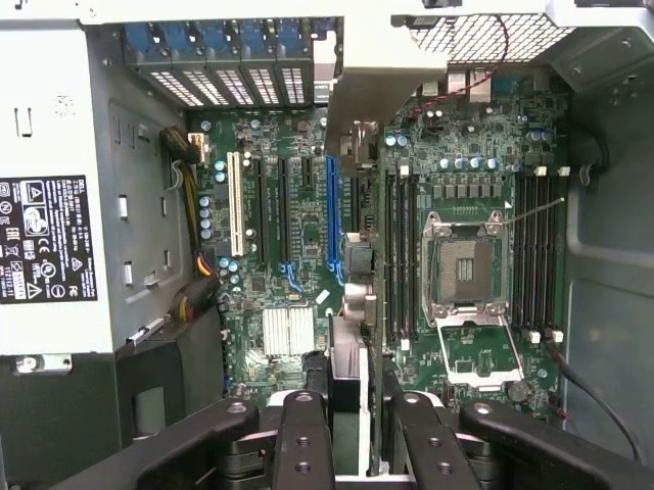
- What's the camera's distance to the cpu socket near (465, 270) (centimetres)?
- 35.5 cm
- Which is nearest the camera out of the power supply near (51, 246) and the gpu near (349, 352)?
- the gpu
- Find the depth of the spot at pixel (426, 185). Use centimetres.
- 34.7 cm
